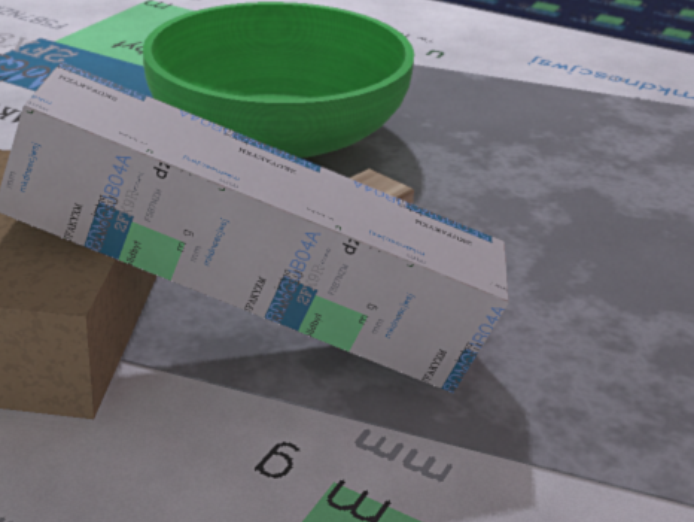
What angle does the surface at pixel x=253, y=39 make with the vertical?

22°.

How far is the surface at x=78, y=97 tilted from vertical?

71°.

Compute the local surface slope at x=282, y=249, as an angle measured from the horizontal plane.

90°.

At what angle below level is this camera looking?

33°.

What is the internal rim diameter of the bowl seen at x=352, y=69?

13.1 cm.

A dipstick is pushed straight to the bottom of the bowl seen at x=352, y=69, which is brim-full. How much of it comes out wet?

4.3 cm.

